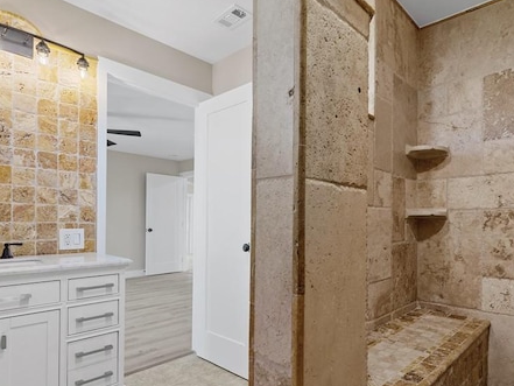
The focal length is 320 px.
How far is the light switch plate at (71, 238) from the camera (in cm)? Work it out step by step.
Endpoints: (58, 239), (84, 239)
Actual size ≈ 17.1 cm
Size in the image = 84 - 58 = 26 px
Depth = focal length * actual size / size in the image = 320 * 17.1 / 26 = 210.5 cm
